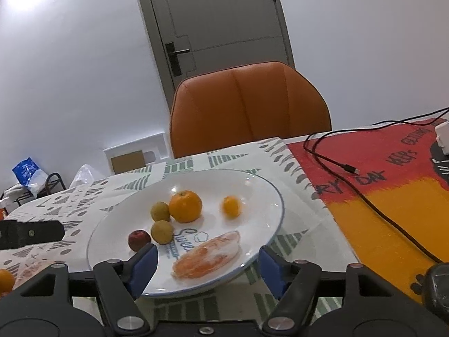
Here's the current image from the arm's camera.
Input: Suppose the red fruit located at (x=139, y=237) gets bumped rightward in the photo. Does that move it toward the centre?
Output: Yes.
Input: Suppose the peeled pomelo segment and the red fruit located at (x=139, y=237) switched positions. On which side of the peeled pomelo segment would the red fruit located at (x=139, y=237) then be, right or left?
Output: Right.
